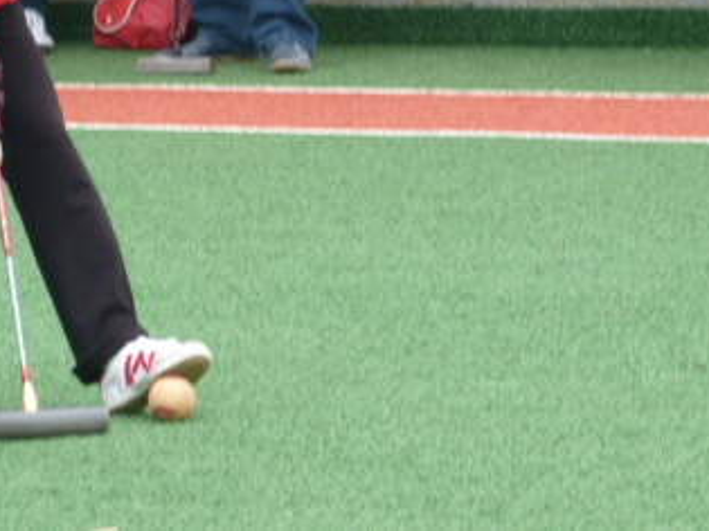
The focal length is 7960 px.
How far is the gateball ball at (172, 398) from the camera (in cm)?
1236.0
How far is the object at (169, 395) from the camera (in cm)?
1236.0
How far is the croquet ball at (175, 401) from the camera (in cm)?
1236.0
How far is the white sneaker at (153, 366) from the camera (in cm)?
1238.0
